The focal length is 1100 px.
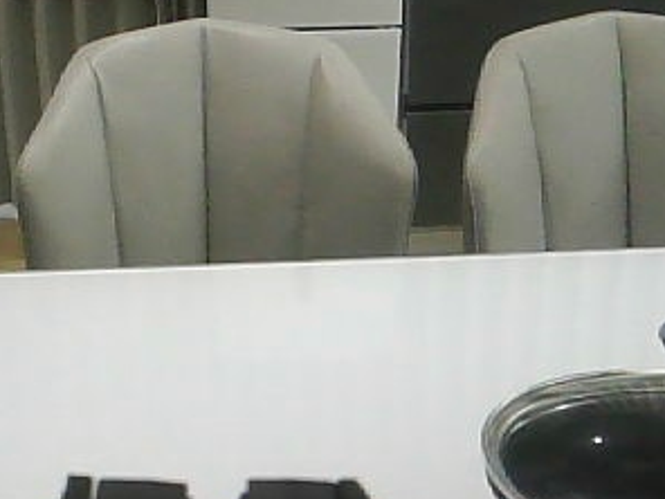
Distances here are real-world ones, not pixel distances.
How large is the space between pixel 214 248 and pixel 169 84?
196mm

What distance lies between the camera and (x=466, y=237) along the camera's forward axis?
1263mm

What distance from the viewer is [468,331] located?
785 millimetres

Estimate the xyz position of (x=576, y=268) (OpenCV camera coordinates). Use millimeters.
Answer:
(195, 16, 923)

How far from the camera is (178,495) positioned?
0.108m

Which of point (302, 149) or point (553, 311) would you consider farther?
point (302, 149)

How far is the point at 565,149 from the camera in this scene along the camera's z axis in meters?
1.331

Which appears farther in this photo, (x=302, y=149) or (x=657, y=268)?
(x=302, y=149)

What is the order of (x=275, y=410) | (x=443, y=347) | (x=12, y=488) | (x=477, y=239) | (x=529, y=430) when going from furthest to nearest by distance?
(x=477, y=239)
(x=443, y=347)
(x=275, y=410)
(x=12, y=488)
(x=529, y=430)

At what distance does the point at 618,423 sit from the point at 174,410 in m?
0.307

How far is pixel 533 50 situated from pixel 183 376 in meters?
0.775

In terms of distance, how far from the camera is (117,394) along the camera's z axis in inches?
26.36

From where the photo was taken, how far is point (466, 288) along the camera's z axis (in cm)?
87.1

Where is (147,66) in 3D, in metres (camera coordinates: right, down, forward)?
(-0.211, -0.209, 1.258)

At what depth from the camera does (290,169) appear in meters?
1.282

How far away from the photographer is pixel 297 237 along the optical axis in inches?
50.54

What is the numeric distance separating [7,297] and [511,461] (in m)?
0.548

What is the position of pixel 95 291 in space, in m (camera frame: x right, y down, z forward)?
(-0.188, 0.033, 0.864)

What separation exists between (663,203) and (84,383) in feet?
2.887

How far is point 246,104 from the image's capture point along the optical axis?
128.7 cm

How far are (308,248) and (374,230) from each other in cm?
8.3

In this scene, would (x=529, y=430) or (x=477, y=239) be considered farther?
(x=477, y=239)

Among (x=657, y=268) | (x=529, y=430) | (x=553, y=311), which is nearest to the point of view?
(x=529, y=430)
